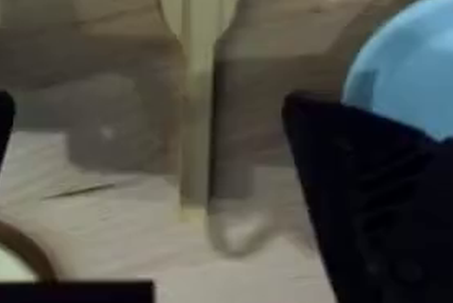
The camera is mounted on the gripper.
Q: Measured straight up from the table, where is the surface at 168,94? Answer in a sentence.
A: It's 0.0 cm up.
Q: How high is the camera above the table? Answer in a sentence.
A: The camera is at 18.7 cm.
